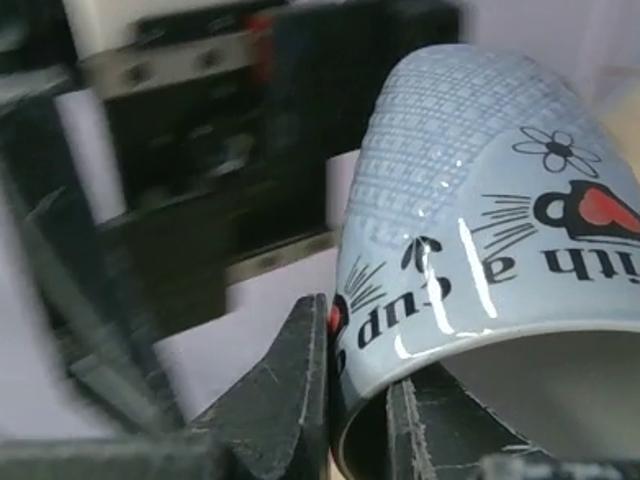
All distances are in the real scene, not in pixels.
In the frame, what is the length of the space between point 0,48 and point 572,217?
0.203m

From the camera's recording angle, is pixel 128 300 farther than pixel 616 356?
Yes

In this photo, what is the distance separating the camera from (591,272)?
10.1 cm

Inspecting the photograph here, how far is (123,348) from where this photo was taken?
0.174 metres

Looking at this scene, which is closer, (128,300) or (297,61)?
(128,300)

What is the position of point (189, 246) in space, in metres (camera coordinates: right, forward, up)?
(-0.040, 0.221, -0.002)

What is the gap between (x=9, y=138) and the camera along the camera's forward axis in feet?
0.538

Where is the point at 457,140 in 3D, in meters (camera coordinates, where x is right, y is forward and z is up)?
(0.026, 0.130, 0.018)

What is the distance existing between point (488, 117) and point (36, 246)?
108mm

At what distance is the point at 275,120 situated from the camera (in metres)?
0.209

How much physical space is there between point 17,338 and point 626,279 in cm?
74.4

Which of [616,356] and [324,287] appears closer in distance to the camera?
[616,356]

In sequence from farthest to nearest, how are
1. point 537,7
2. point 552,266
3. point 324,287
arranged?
point 324,287, point 537,7, point 552,266

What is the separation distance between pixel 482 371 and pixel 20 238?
0.110 m

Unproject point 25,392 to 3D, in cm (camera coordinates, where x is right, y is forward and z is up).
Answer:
(-31.7, 78.8, -16.4)

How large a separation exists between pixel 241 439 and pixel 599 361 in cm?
8.9

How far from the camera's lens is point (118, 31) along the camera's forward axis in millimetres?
186

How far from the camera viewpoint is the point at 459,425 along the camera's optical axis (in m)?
0.083

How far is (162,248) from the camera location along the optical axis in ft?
0.712

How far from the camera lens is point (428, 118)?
140 mm

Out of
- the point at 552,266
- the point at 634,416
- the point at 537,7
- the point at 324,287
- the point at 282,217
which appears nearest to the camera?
the point at 552,266

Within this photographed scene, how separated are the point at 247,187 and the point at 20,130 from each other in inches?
2.91

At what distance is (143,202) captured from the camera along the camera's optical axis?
8.31 inches
